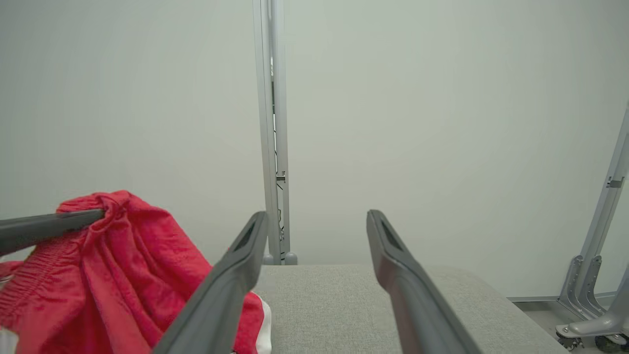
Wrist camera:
please estimate depth for the plain pale wall at (442, 123)
[millimetres]
about 651 mm
What distance separates the plain pale wall at (442, 123) from the spot at (418, 310), in millimetres?
about 708 mm
The spot at (472, 138) — depth, in millimetres?
about 658 mm
From this vantage point, how far off is the spot at (581, 298), in millimetres?
about 707 mm
The spot at (368, 268) — depth, in millimetres?
about 461 mm
The spot at (480, 77) — depth, in millimetres?
about 619 mm
